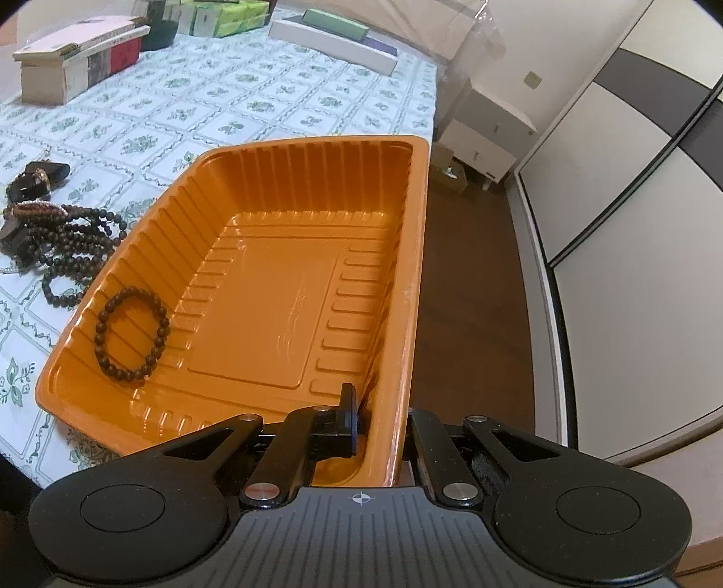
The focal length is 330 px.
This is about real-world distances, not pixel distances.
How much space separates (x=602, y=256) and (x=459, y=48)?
50.55 inches

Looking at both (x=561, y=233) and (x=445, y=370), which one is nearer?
(x=445, y=370)

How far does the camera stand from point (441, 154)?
1.564 metres

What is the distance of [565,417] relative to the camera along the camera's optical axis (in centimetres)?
92.2

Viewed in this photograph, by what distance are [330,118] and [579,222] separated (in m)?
1.197

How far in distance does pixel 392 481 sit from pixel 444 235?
1.378 meters

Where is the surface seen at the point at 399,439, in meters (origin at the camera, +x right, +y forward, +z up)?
(0.012, 0.098, -0.039)

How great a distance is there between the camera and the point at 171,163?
322 millimetres

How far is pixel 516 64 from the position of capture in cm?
136.5

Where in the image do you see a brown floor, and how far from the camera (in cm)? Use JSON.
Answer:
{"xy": [470, 281], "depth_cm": 128.0}

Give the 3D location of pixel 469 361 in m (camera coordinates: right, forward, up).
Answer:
(0.357, 1.069, -0.161)

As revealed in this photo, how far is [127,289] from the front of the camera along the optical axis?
0.193 metres

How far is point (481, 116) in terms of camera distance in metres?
1.407

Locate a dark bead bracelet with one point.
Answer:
(131, 335)

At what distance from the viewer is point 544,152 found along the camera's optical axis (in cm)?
158.7

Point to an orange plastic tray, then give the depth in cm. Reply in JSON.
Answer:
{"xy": [289, 181], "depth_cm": 28.4}

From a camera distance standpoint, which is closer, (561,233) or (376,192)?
(376,192)

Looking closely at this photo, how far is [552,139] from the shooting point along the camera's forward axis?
5.025 feet

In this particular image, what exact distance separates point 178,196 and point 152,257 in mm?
59

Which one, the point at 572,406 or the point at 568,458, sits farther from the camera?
the point at 572,406
